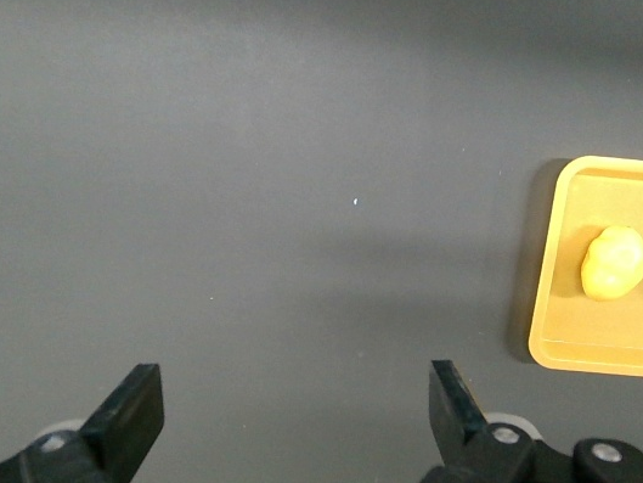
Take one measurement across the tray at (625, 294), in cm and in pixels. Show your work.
Physical size ~ 26.7 cm
Endpoints: (619, 373), (637, 160)
Size in pixels = sqrt((637 - 619)**2 + (373 - 160)**2) = 214 px
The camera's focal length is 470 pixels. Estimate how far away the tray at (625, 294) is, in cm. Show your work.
Depth = focal length * physical size / size in pixels = 470 * 26.7 / 214 = 58.6 cm
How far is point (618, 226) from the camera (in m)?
0.561
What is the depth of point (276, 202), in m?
0.580
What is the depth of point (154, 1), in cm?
53.9
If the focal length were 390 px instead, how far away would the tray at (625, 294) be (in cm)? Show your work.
Depth = focal length * physical size / size in pixels = 390 * 26.7 / 214 = 48.7 cm
